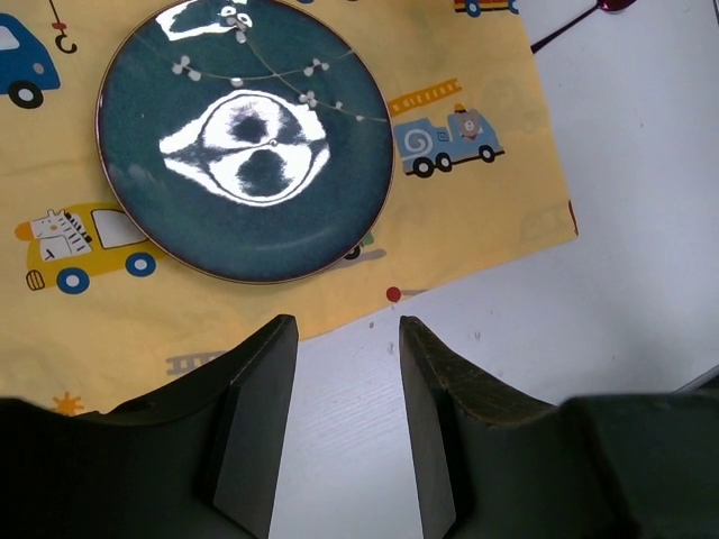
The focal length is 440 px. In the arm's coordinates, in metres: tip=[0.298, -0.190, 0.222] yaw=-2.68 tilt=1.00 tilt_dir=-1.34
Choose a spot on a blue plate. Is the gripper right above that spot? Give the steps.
Blue plate: pixel (245, 131)
Going straight down, the gripper lands at: (265, 314)
Error right in the picture ≈ -0.018 m
Error up in the picture ≈ 0.141 m
Picture right, in the arm's axes = (cos(yaw), sin(yaw)) = (cos(-2.68), sin(-2.68)) = (-0.895, -0.445)
Picture up, in the arm's axes = (-sin(yaw), cos(yaw)) = (0.445, -0.895)
Move = error right × picture right + error up × picture up = -0.018 × (-0.895, -0.445) + 0.141 × (0.445, -0.895) = (0.079, -0.118) m
New position = tip + move = (0.298, -0.190) + (0.079, -0.118) = (0.377, -0.308) m
Distance to move = √(0.079² + (-0.118)²) = 0.142 m
Lined up (within 0.02 m)? 0.142 ≥ 0.02, so no
